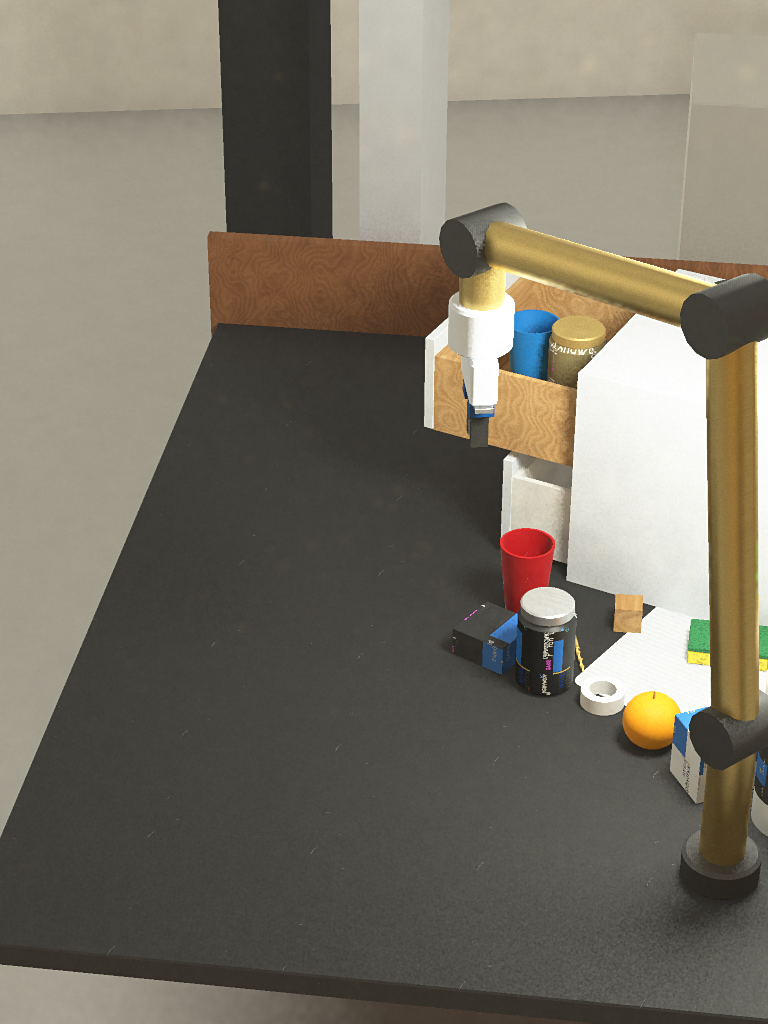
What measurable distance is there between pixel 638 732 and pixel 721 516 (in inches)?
17.87

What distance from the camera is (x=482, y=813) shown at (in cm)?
246.0

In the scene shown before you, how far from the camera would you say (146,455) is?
4.342 m

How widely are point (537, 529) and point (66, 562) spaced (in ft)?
4.853

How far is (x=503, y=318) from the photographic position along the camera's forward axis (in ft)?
7.741

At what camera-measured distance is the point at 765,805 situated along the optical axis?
2.414m

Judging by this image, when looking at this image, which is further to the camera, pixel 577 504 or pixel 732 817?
pixel 577 504

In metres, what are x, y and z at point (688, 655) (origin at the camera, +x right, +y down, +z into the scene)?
(0.362, 0.171, 2.686)

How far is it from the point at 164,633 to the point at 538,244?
77.0 centimetres

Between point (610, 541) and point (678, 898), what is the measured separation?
56.8 centimetres

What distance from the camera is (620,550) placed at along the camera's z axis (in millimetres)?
2778

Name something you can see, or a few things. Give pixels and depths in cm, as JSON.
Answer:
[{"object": "cube", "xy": [628, 613], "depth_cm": 273.1}, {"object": "jar", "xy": [545, 641], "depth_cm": 259.1}]

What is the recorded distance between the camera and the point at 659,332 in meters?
2.771

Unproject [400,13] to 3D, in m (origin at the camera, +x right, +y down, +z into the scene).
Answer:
(0.025, -0.770, 3.483)

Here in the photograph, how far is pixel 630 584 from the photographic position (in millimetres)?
2796

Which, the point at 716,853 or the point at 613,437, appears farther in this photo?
the point at 613,437

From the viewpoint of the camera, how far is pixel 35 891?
235.1 cm

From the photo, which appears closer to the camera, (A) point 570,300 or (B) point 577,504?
(B) point 577,504
